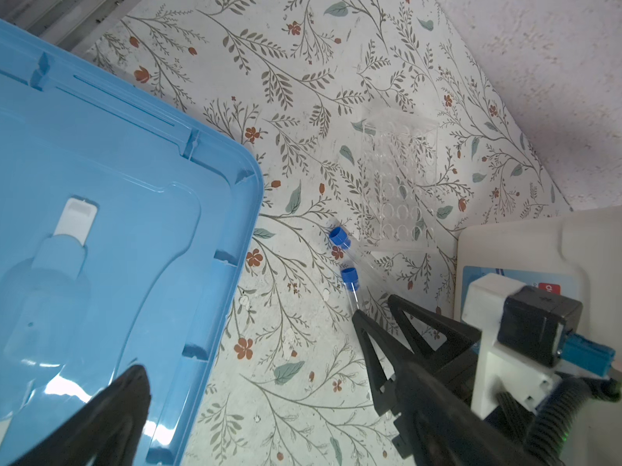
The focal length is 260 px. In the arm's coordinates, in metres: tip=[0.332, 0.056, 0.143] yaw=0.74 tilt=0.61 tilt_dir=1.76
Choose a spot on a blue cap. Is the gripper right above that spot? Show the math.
Blue cap: at (339, 237)
Where the gripper would land: (219, 302)
Error right in the image ≈ 0.114 m
Error up in the image ≈ 0.052 m
Image right, in the arm's axes = (cos(yaw), sin(yaw)) = (cos(0.74), sin(0.74)) = (0.738, 0.674)
Image up, in the arm's axes = (-sin(yaw), cos(yaw)) = (-0.674, 0.738)
Move = error right × image right + error up × image up = 0.114 × (0.738, 0.674) + 0.052 × (-0.674, 0.738) = (0.049, 0.115) m
Goal = tip + move = (0.332, 0.056) + (0.049, 0.115) = (0.381, 0.171) m
Length of the move = √(0.049² + 0.115²) = 0.125 m
Lined up (within 0.02 m)? 0.125 ≥ 0.02, so no
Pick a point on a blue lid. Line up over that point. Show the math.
Blue lid: at (93, 201)
Where the gripper would land: (219, 302)
Error right in the image ≈ -0.091 m
Error up in the image ≈ 0.075 m
Image right, in the arm's axes = (cos(yaw), sin(yaw)) = (cos(0.74), sin(0.74)) = (0.738, 0.674)
Image up, in the arm's axes = (-sin(yaw), cos(yaw)) = (-0.674, 0.738)
Move = error right × image right + error up × image up = -0.091 × (0.738, 0.674) + 0.075 × (-0.674, 0.738) = (-0.118, -0.006) m
Goal = tip + move = (0.332, 0.056) + (-0.118, -0.006) = (0.214, 0.050) m
Length of the move = √((-0.118)² + (-0.006)²) = 0.118 m
Lined up to begin with (within 0.02 m)? 0.118 ≥ 0.02, so no
